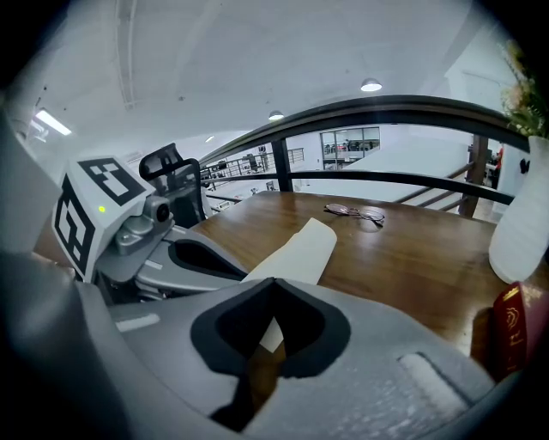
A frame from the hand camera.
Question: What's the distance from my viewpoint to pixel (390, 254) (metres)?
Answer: roughly 0.148 m

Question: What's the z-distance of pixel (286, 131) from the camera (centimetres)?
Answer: roughly 46.0 cm

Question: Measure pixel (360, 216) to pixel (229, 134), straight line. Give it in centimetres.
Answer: roughly 565.2 cm

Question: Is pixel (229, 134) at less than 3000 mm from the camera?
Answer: no

